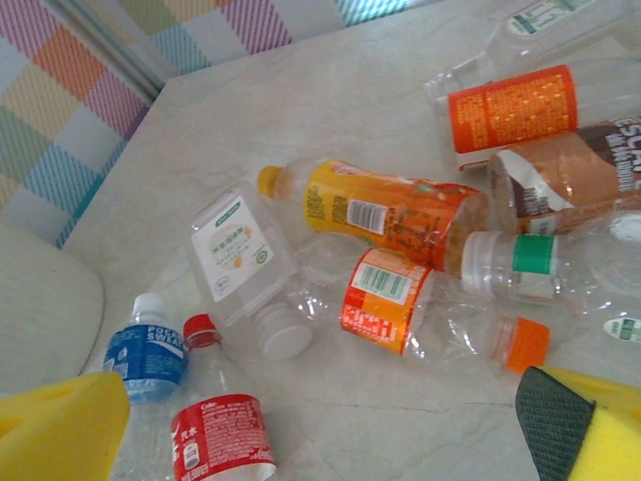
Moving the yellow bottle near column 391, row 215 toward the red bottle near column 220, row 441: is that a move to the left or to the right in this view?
left
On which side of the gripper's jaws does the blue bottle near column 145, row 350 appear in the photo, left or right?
left
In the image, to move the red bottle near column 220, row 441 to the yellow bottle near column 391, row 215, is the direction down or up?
up
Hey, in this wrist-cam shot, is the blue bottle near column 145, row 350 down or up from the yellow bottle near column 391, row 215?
down
